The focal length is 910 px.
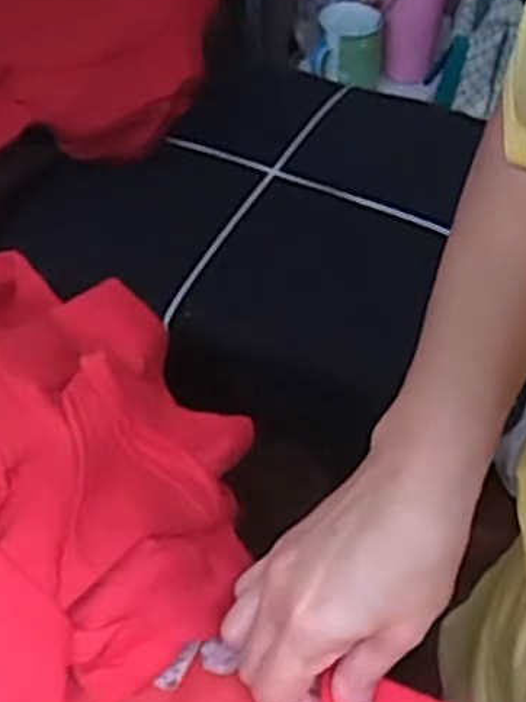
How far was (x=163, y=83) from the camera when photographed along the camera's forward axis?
908 mm

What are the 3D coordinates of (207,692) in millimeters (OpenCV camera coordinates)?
(-25, 148, 386)

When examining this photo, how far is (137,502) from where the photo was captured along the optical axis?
1.403 ft

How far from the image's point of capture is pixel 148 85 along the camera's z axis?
89.7cm

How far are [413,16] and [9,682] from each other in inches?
38.96

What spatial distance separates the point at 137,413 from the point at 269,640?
0.480ft

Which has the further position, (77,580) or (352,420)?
(352,420)

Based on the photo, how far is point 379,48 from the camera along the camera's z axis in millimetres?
1155

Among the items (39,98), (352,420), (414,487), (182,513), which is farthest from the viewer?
(352,420)

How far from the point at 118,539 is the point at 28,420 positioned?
0.071 m

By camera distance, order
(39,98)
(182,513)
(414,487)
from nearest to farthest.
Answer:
(414,487), (182,513), (39,98)

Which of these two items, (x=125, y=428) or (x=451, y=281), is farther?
(x=125, y=428)

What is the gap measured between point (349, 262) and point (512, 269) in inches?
22.46

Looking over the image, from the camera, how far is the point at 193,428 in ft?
1.628

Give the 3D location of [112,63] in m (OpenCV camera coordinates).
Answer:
(-0.135, -0.259, 0.880)

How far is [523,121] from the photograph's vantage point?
1.211 ft

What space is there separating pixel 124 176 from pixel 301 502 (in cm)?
37.5

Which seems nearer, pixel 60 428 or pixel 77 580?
pixel 77 580

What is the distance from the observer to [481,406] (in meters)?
0.366

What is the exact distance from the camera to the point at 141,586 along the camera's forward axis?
0.403 metres

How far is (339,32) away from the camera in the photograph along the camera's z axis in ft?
3.707

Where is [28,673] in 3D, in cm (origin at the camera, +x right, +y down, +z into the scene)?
(-9.4, 12.9, 36.1)

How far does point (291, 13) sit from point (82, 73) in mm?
452
